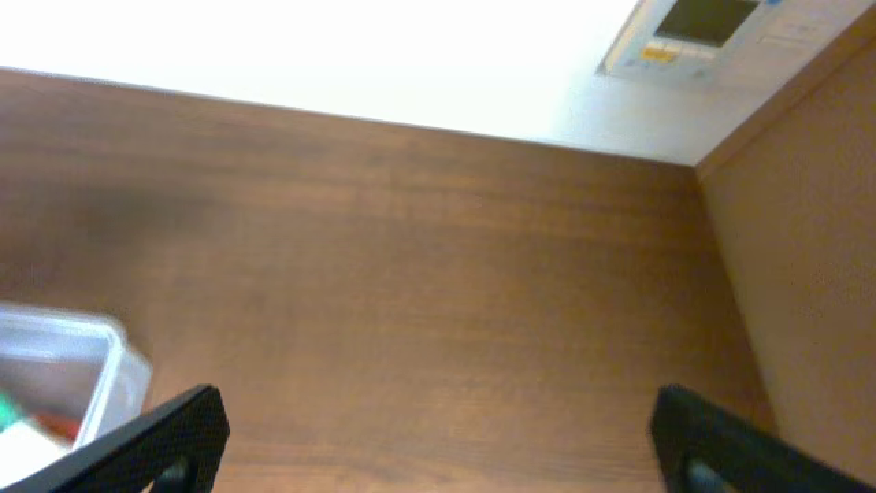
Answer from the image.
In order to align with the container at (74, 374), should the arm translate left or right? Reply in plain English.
Left, judging by the image.

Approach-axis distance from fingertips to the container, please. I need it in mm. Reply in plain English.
231 millimeters forward.

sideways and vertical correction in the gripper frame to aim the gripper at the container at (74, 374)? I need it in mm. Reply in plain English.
It's 318 millimeters left and 193 millimeters down.

